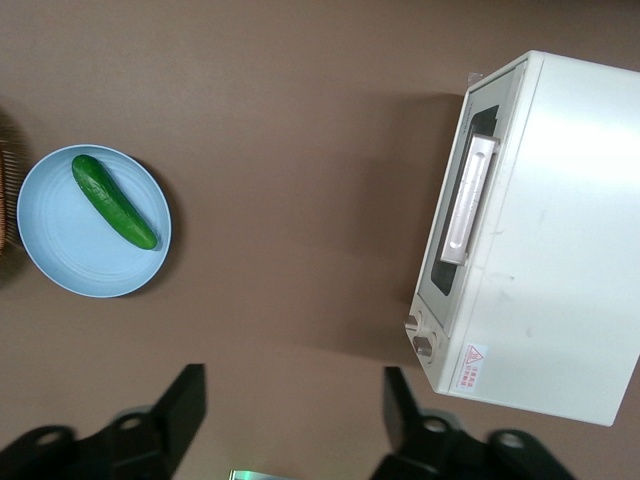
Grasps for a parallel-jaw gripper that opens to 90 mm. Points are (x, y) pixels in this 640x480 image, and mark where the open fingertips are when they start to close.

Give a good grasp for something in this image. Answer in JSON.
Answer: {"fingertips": [[112, 265], [126, 305]]}

